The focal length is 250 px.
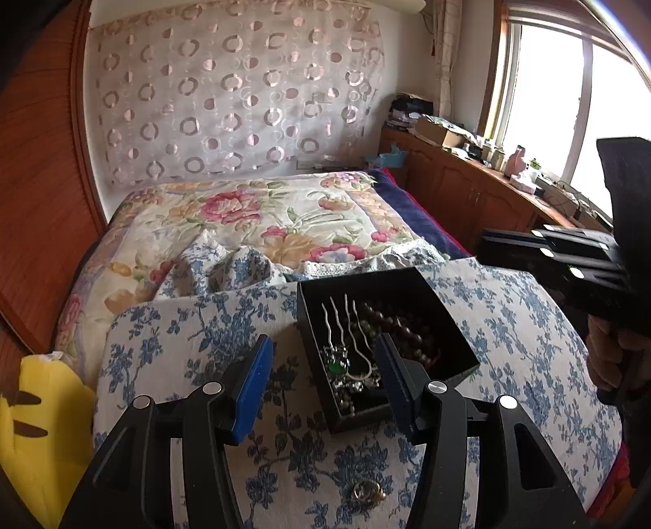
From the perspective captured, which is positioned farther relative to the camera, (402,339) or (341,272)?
(341,272)

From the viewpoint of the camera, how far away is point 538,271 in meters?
0.11

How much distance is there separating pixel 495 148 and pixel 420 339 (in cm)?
183.3

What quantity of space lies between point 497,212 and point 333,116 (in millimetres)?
1426

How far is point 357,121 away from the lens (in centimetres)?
180.5

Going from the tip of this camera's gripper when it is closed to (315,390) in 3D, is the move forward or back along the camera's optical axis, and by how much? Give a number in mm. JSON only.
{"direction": "forward", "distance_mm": 77}

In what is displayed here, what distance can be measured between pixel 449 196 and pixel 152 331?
171.8cm

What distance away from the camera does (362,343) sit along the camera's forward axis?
0.752ft

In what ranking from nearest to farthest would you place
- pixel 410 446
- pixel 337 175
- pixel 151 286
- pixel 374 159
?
pixel 410 446 < pixel 151 286 < pixel 337 175 < pixel 374 159

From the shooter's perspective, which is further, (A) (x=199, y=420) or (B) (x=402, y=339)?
(B) (x=402, y=339)

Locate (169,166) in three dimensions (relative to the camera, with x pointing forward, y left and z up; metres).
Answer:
(1.534, 1.208, 0.861)

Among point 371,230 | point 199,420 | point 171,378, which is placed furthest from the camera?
point 371,230

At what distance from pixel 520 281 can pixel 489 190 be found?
1126 millimetres

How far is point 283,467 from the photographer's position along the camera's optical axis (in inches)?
5.99

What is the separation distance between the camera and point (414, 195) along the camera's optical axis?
1.78 m

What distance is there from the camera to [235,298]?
0.27 m

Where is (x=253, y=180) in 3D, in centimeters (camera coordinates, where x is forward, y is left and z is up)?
(120.0, 37.3, 50.5)

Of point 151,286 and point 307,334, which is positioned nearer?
point 307,334

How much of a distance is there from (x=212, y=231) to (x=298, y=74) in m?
1.48

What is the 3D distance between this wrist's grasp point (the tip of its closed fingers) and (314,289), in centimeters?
10.4

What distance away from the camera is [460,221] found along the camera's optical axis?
1.43 m

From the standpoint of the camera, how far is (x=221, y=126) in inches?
59.18

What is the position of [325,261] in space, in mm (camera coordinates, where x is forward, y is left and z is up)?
(748, 0, 45)

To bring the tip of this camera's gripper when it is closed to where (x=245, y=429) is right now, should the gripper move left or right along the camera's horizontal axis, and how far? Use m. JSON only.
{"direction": "left", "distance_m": 0.026}

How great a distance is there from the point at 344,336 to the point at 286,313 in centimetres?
7.2

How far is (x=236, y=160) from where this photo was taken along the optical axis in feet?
5.68

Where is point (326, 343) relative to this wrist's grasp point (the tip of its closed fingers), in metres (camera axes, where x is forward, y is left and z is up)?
(0.095, -0.002, -0.027)
